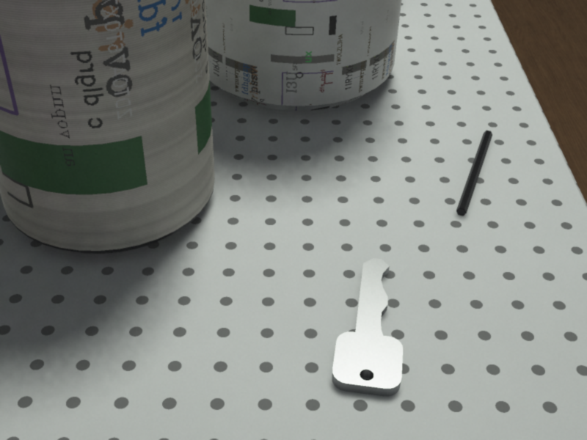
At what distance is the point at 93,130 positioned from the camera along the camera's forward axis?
22.4 cm

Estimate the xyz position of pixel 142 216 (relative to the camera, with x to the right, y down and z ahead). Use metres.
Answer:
(-0.048, -0.001, 0.249)

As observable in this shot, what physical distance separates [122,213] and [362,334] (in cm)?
8.3

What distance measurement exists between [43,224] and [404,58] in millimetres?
194

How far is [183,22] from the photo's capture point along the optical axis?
0.732ft

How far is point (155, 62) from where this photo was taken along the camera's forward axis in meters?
0.220

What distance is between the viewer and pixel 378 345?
22.6 centimetres

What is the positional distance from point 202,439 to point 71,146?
9.1 centimetres

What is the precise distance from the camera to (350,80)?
32.1 centimetres

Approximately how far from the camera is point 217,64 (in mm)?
325

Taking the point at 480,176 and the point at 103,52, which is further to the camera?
the point at 480,176

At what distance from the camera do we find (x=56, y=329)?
0.233 m

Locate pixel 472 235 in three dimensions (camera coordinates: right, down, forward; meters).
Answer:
(0.062, 0.005, 0.270)

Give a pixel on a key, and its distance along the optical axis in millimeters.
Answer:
(369, 342), 227 millimeters

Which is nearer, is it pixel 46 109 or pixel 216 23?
pixel 46 109

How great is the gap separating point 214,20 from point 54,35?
0.386 ft

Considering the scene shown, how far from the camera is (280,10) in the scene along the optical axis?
29.6cm

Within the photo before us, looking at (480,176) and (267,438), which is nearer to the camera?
(267,438)
